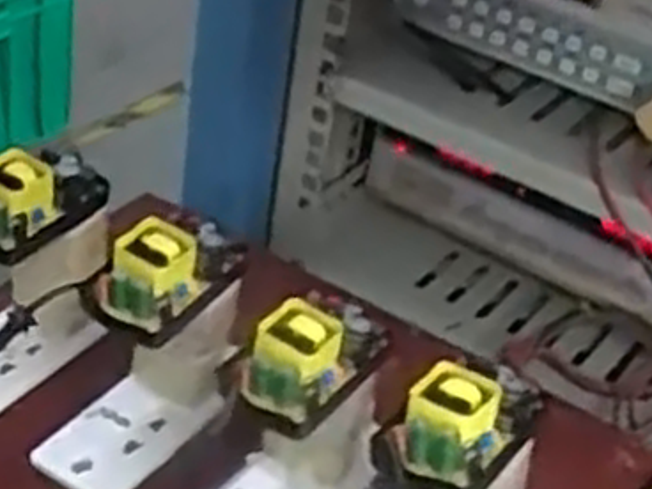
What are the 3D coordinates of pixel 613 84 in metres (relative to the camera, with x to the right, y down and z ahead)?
(0.141, -0.079, 0.675)

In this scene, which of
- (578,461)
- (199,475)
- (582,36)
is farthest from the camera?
(582,36)

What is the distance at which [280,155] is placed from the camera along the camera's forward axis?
72.8cm

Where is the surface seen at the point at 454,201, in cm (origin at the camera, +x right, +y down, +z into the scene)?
(7.5, -2.6, 79.7)

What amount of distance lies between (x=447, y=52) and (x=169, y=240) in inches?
10.03

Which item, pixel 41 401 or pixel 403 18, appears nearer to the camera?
pixel 41 401

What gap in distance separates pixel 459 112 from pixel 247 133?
0.118 m

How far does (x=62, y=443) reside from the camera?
0.554 meters

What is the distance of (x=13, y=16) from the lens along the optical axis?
6.249 ft

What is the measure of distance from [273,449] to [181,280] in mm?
95

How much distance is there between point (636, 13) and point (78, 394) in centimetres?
32.0

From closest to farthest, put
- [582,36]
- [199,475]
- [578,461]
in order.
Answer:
[199,475] < [578,461] < [582,36]

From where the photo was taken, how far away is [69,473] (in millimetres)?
544

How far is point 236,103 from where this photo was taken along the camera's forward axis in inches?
28.49

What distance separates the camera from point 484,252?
2.644ft

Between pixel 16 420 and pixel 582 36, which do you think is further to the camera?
pixel 582 36

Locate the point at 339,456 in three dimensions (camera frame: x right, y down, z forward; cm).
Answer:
(0.5, 8.7, 54.1)

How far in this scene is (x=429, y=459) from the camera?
46.2 centimetres

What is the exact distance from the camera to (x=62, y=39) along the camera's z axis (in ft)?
6.731

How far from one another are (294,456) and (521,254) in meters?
0.273

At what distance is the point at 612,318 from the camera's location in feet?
2.490

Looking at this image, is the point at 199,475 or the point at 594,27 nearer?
the point at 199,475

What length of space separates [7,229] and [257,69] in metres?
0.215
